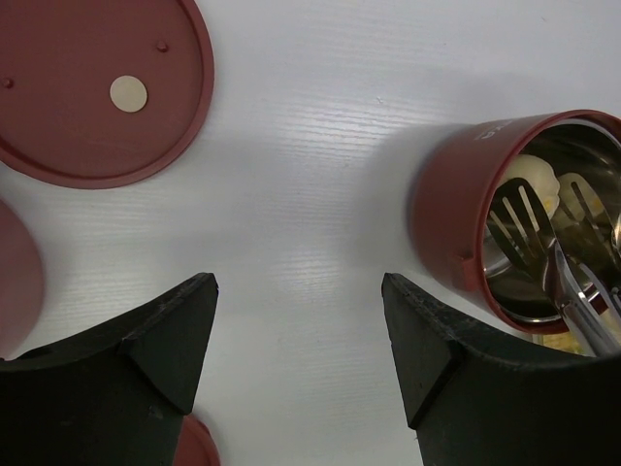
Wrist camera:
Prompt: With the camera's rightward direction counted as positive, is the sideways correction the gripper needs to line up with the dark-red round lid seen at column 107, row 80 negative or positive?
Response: negative

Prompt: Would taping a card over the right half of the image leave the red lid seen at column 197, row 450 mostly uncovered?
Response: yes

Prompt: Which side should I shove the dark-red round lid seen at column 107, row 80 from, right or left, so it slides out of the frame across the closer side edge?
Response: right

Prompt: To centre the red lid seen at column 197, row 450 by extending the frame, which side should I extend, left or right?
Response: left

